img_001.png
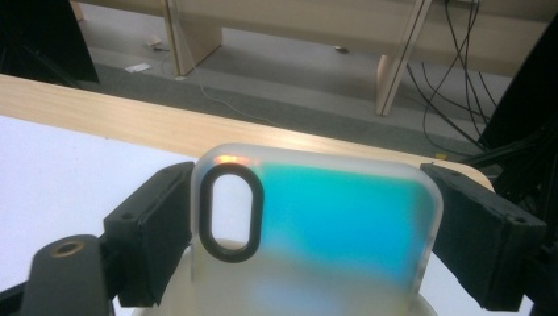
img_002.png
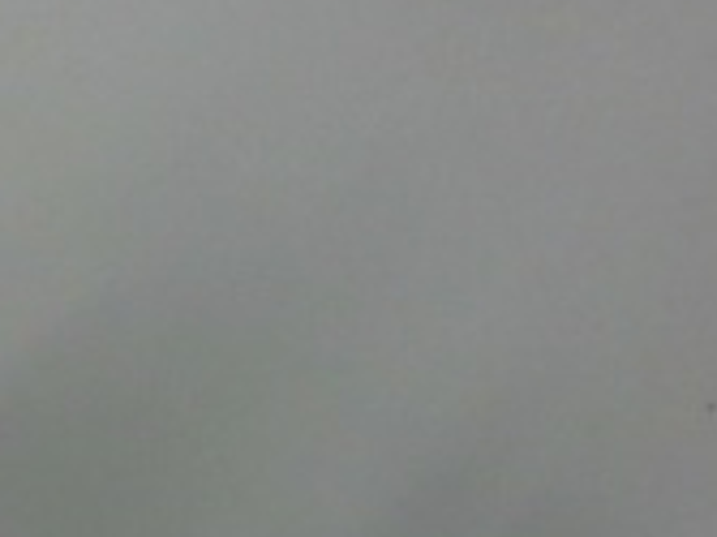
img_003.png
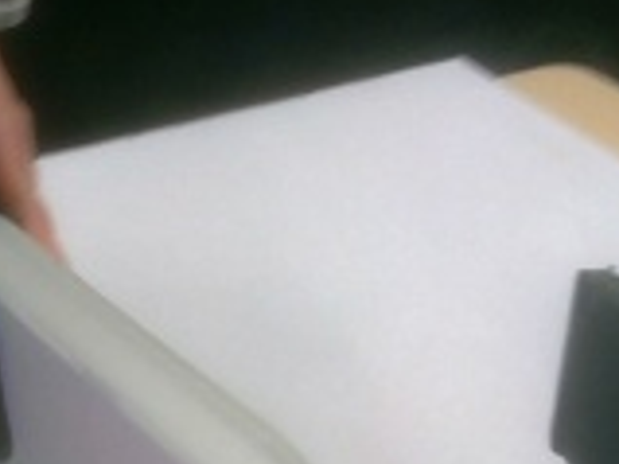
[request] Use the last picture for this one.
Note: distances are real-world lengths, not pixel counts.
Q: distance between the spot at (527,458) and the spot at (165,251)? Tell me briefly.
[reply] Best guess: 20.3 centimeters.
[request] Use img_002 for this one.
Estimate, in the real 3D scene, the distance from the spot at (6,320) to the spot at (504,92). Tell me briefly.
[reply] Around 15.2 centimeters.
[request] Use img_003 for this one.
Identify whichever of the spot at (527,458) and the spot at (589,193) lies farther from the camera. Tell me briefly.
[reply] The spot at (589,193) is further.
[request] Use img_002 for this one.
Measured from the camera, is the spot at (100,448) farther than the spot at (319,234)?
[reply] no
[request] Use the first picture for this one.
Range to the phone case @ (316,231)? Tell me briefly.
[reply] About 7.9 centimeters from the camera.
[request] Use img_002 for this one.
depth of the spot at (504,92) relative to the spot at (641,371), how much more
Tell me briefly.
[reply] I'd say 5.8 centimeters.
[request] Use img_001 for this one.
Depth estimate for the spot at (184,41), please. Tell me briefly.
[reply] Approximately 159.7 centimeters.
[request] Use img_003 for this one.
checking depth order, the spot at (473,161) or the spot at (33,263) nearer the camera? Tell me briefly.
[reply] The spot at (33,263) is nearer the lens.
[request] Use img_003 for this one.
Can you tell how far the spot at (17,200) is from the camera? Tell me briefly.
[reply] Close to 17.9 centimeters.
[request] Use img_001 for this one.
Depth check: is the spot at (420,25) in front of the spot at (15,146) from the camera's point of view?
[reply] no
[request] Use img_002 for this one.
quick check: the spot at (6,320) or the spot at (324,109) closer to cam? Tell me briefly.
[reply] The spot at (6,320) is nearer the lens.
